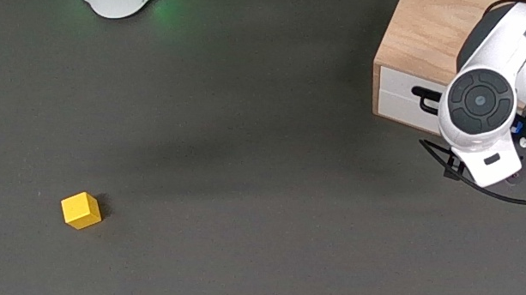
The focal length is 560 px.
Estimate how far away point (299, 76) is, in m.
1.199
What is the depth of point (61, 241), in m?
1.086
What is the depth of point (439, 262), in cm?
104.4
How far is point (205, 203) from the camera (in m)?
1.105
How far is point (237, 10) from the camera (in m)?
1.257
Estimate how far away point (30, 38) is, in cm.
126.3
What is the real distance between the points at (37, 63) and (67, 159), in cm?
25.5
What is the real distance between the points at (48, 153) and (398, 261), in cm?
74.7
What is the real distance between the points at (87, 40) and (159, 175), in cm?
37.8
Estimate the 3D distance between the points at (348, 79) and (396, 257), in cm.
39.4
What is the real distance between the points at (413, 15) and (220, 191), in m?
0.497
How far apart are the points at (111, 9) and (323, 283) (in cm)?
76.3
